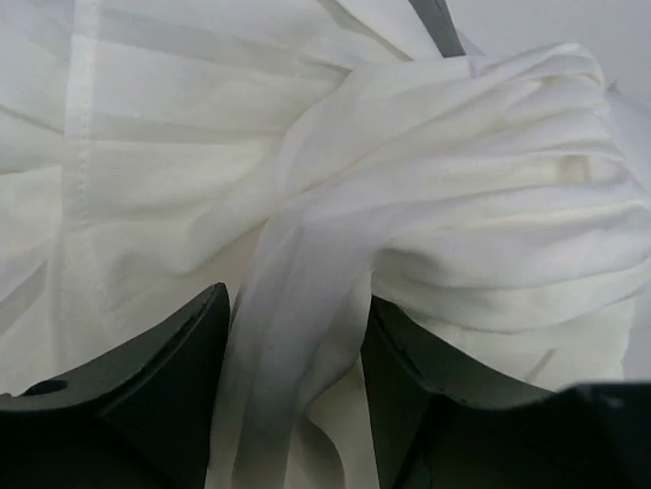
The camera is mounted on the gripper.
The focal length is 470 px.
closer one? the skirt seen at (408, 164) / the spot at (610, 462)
the spot at (610, 462)
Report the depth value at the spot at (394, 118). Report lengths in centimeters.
13.7 cm
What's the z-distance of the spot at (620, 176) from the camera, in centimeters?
13.5 cm
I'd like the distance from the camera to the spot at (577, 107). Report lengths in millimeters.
140 mm
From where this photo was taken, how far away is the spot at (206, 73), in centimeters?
16.4 cm
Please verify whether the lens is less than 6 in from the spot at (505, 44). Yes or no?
no
